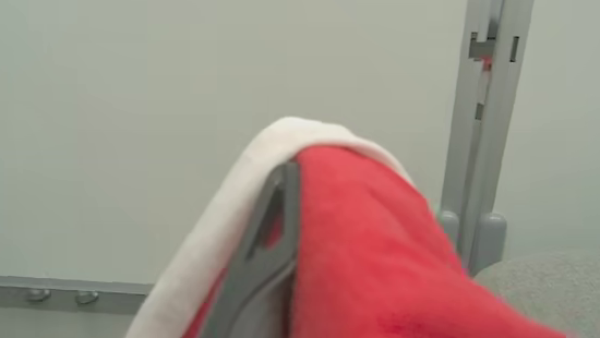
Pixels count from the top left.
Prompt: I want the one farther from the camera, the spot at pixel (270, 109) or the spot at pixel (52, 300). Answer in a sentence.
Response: That would be the spot at pixel (52, 300).

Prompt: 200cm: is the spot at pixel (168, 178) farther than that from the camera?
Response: no

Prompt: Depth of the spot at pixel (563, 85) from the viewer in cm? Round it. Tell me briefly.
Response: Estimated at 70cm.

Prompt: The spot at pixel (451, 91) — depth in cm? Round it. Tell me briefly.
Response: Somewhere near 71cm.

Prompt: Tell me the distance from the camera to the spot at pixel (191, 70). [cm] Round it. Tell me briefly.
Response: Approximately 71cm.

